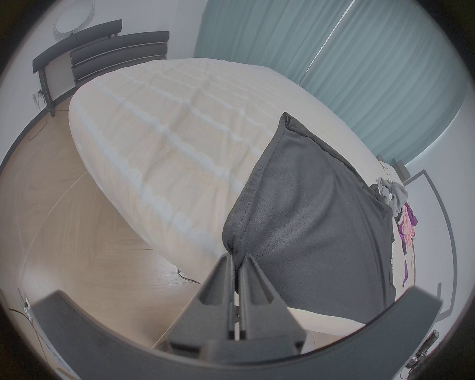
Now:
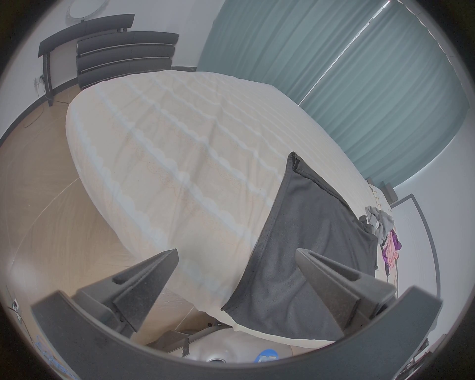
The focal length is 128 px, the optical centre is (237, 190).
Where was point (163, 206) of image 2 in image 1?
[142, 150]
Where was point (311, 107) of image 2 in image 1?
[311, 87]
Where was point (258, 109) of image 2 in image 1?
[248, 82]
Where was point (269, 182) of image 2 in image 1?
[255, 134]
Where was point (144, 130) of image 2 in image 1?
[133, 101]
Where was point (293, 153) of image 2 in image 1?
[285, 113]
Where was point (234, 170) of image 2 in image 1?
[216, 123]
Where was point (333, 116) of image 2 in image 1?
[335, 93]
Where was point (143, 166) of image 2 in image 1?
[129, 124]
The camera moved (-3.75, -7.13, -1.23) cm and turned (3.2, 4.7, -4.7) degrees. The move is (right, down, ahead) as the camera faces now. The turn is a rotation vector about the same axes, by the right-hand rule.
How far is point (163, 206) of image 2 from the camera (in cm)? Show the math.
In image 1: (142, 150)
Lens distortion: too large to triangulate
Estimated depth: about 13.8 cm
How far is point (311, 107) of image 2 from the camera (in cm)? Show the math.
In image 1: (311, 87)
Lens distortion: too large to triangulate
Estimated depth: about 118.2 cm
